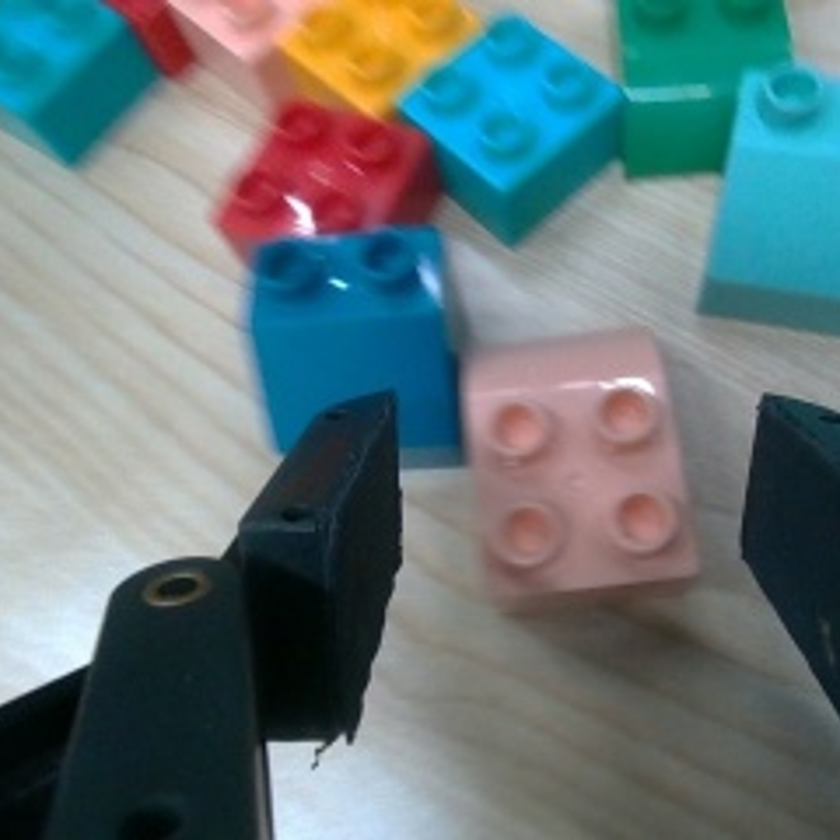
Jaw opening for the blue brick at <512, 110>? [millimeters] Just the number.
34
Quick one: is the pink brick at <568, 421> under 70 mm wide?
Yes.
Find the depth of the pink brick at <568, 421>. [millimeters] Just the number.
115
